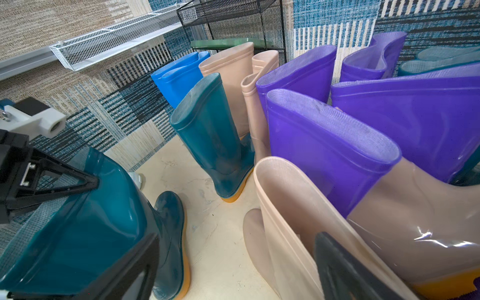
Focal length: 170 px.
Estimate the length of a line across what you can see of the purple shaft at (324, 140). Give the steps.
Actual size: about 16.6 cm
Endpoints: (268, 92), (374, 183)
Apparent size = sqrt((374 - 268)^2 + (183 - 92)^2) = 140 px
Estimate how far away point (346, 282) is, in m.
0.071
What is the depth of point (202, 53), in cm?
49.5
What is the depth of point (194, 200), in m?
0.493
